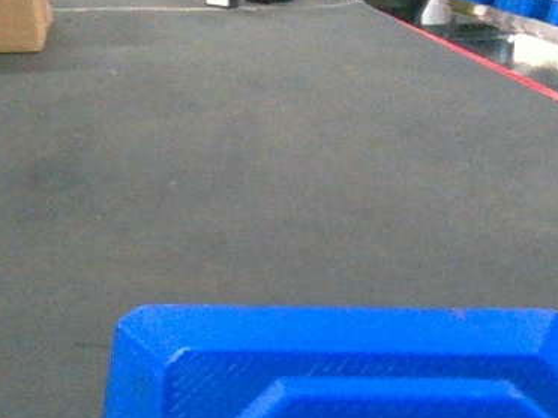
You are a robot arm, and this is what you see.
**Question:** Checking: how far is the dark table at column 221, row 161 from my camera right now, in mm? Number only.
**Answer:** 683

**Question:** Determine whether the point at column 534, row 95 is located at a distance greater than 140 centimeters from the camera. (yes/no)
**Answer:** no

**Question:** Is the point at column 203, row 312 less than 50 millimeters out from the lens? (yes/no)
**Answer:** no

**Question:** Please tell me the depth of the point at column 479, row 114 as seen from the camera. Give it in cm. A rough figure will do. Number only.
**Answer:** 87

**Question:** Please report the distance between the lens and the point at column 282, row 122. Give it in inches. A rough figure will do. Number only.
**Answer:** 32

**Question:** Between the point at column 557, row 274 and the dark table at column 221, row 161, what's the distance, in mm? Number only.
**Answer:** 361

